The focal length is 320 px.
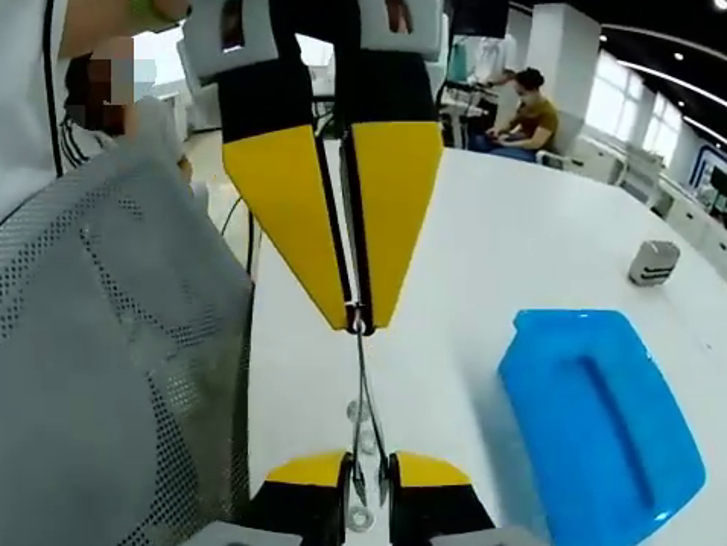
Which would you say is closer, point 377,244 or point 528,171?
point 377,244

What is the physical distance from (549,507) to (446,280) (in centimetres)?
21.8

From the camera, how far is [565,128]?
5.713 feet

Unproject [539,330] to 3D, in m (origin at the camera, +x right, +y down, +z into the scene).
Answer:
(0.123, 0.039, 0.198)

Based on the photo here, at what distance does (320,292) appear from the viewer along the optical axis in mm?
66

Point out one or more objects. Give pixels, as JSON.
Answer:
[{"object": "tweezers", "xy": [365, 396]}]

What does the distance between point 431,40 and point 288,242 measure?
6.3 cm

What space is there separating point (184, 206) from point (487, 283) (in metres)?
0.28

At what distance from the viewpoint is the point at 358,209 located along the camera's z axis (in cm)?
6.7

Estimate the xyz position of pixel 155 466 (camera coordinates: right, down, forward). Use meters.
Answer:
(-0.114, 0.102, 0.124)

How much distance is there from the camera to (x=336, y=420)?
17.8 centimetres

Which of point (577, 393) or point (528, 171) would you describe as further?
point (528, 171)

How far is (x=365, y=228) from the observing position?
0.218 ft

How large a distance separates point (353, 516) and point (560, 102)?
14.273 feet

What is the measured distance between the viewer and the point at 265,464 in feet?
0.49

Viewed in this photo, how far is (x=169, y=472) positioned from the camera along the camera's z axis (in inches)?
5.08

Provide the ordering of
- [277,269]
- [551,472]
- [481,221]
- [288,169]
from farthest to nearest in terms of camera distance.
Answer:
[481,221]
[277,269]
[551,472]
[288,169]

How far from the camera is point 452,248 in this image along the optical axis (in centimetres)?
34.8
